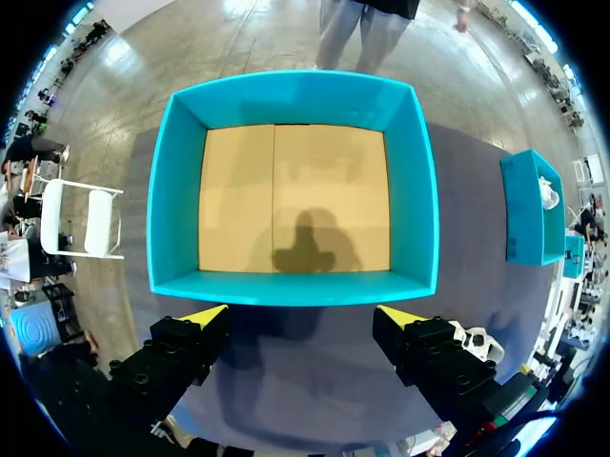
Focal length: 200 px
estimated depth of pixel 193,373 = 5.7 centimetres
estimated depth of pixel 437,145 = 35.0 centimetres
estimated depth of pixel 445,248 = 34.8 centimetres
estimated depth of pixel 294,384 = 34.6 centimetres
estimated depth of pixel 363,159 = 34.4 centimetres
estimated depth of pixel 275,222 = 34.3 centimetres
